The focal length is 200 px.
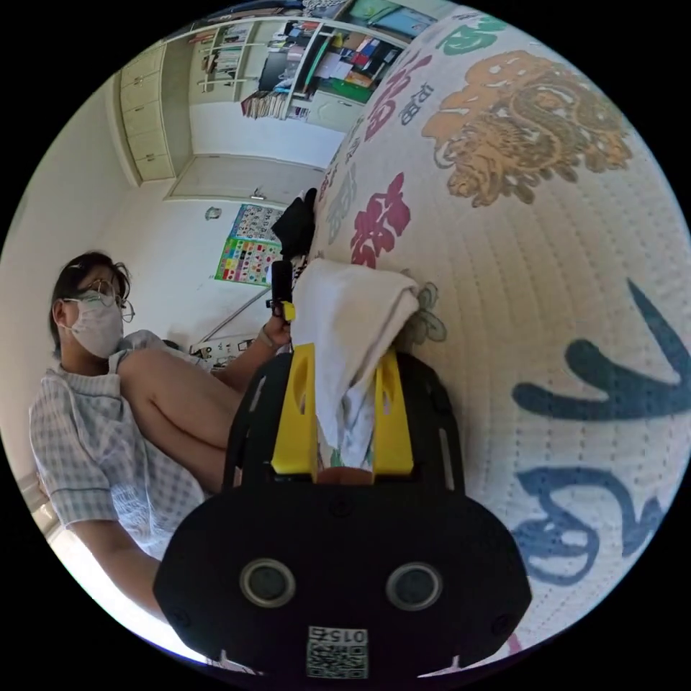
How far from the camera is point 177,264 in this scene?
63.99 inches

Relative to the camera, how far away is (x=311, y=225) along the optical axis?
0.631 m

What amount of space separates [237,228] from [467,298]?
263.5cm

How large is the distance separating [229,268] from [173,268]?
67.0 centimetres

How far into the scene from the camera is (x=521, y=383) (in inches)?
2.65

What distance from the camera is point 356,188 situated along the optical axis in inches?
11.32

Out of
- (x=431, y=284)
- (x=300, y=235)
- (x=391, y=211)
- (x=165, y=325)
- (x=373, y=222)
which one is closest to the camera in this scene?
(x=431, y=284)

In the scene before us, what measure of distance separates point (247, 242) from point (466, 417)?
253.6 cm

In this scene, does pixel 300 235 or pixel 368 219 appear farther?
pixel 300 235

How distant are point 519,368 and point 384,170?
274 millimetres

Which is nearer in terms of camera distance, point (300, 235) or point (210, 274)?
point (300, 235)

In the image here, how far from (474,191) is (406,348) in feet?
0.391

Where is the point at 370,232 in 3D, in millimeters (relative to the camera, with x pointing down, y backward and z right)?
(-145, -225, 30)

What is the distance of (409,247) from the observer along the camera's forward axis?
0.150 meters

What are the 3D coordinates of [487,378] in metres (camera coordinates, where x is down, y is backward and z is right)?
(0.014, -0.084, 0.070)

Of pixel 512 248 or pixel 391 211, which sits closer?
pixel 512 248

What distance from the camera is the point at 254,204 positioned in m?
1.991

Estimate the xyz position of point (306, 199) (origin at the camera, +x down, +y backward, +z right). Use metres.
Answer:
(-0.661, -0.737, -0.175)

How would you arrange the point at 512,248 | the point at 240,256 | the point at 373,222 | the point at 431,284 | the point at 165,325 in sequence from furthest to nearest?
the point at 240,256
the point at 165,325
the point at 373,222
the point at 431,284
the point at 512,248

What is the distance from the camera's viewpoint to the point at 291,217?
0.702 metres

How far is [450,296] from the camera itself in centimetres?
11.0

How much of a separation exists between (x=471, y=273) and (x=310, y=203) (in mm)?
913

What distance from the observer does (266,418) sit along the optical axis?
0.242 ft
